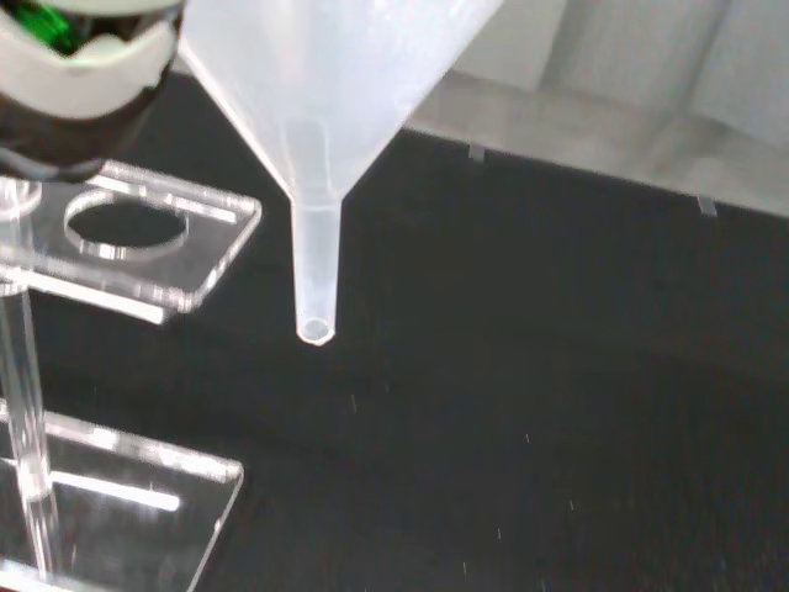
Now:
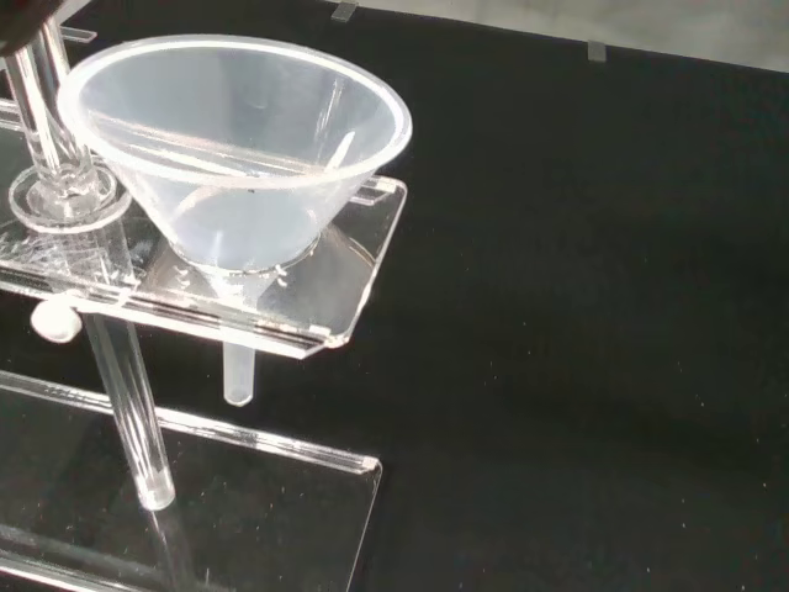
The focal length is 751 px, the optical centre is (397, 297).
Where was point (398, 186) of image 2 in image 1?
[256, 208]
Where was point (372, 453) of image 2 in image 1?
[238, 462]
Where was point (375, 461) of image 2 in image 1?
[238, 471]
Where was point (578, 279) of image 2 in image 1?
[439, 339]
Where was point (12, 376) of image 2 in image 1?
out of view
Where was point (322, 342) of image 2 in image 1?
[175, 308]
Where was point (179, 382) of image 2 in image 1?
[69, 397]
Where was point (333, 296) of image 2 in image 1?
[190, 278]
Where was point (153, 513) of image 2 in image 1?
[29, 501]
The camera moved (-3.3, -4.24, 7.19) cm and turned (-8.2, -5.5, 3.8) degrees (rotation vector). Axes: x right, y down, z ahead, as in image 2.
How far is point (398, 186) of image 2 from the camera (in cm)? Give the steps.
Match in image 1: (256, 208)
Lens distortion: small
With the camera's turn undone = (256, 208) rotated by (8.2, 5.5, -3.8) degrees = (318, 106)
Disparity in x = 318 − 398 = -80 px
Pixels from centre = 318 − 397 = -79 px
Depth = (focal length × move right − pixels from centre × move ahead) / disparity = (751 × (-3.3) − (-79) × 7.19) / (-80) = (-2478.3 − (-568.01)) / (-80) = -1910.29 / (-80) = 23.9 cm
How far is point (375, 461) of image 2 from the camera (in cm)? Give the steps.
Match in image 1: (238, 471)
Lens distortion: small
With the camera's turn undone = (238, 471) rotated by (8.2, 5.5, -3.8) degrees = (323, 366)
Disparity in y = 366 − 461 = -95 px
Pixels from centre = 366 − 297 = 69 px
Depth = (focal length × move down − pixels from centre × move ahead) / disparity = (751 × (-4.24) − 69 × 7.19) / (-95) = (-3184.24 − 496.11) / (-95) = -3680.35 / (-95) = 38.7 cm
